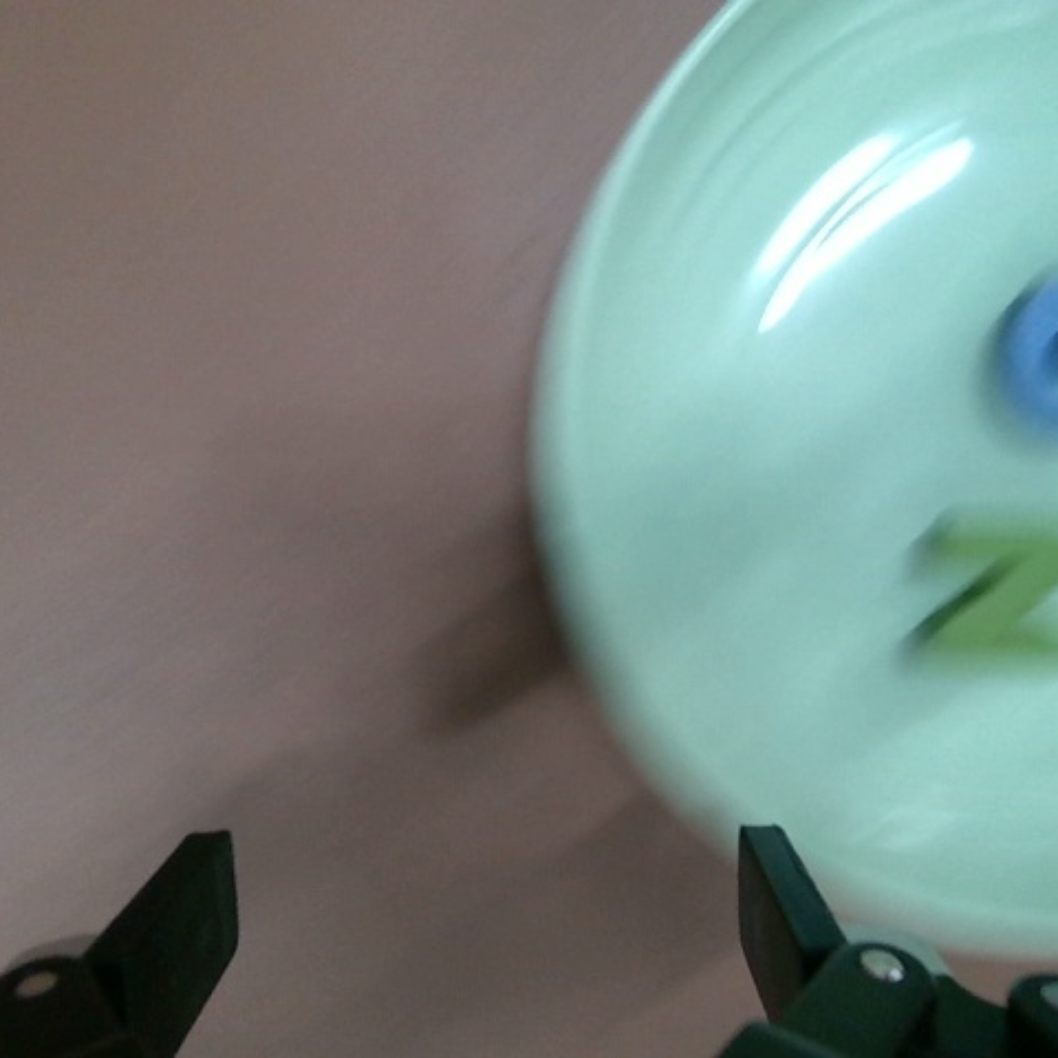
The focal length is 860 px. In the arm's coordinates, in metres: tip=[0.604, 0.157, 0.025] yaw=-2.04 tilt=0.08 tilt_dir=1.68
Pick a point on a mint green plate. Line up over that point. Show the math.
Mint green plate: pixel (849, 177)
Where the gripper would land: (501, 780)
Error right in the picture: about 0.070 m
Error up in the picture: about 0.125 m
Picture right, in the arm's axes = (cos(yaw), sin(yaw)) = (cos(-2.04), sin(-2.04)) = (-0.452, -0.892)
Picture up, in the arm's axes = (-sin(yaw), cos(yaw)) = (0.892, -0.452)
Move = error right * picture right + error up * picture up = 0.070 * (-0.452, -0.892) + 0.125 * (0.892, -0.452) = (0.080, -0.119) m
Target = tip + move = (0.604, 0.157) + (0.080, -0.119) = (0.684, 0.038) m
Distance to move = sqrt(0.080^2 + (-0.119)^2) = 0.143 m
Lined up to begin with (within 0.02 m)? 0.143 >= 0.02, so no
